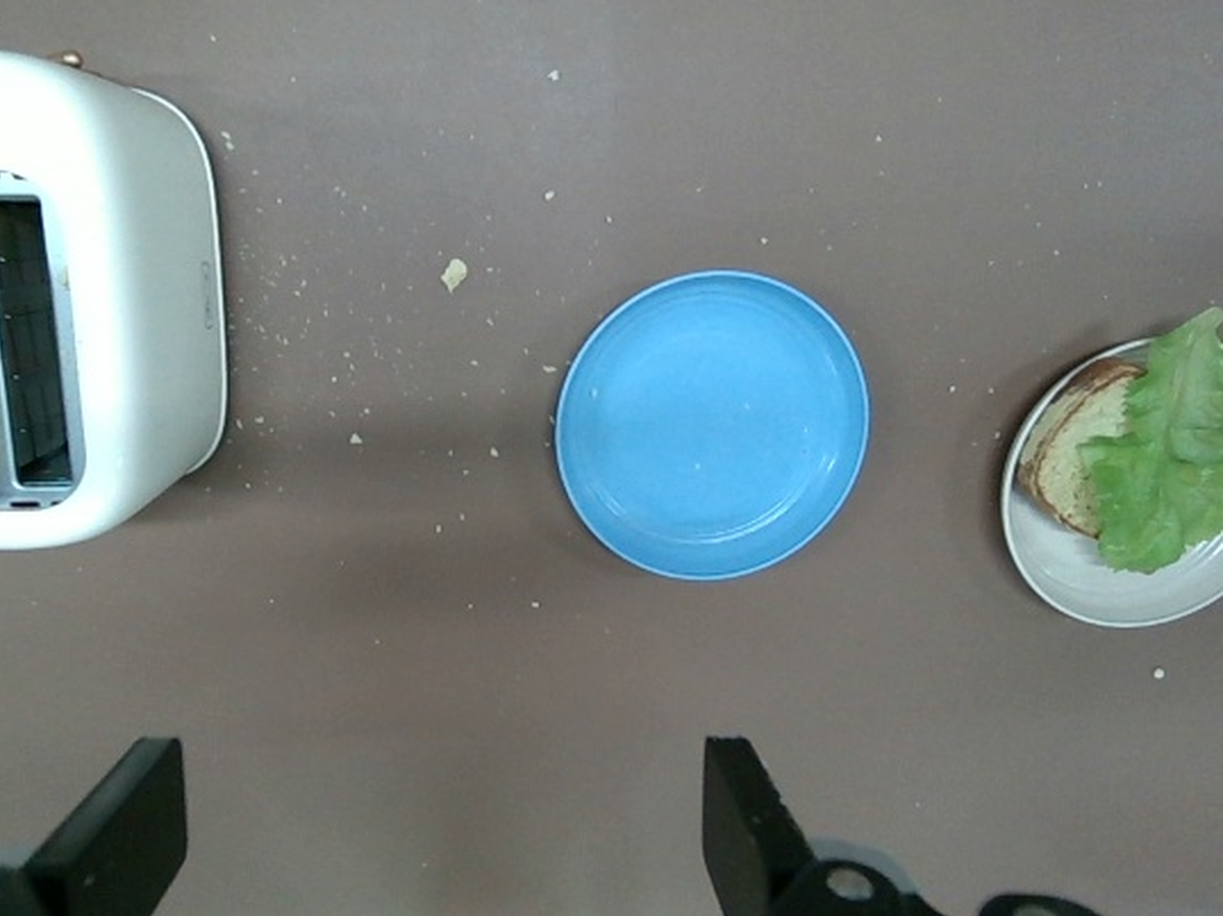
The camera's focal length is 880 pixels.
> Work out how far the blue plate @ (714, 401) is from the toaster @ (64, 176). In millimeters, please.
389 mm
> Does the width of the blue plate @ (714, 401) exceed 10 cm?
yes
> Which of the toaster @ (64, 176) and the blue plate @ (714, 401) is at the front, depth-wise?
the toaster
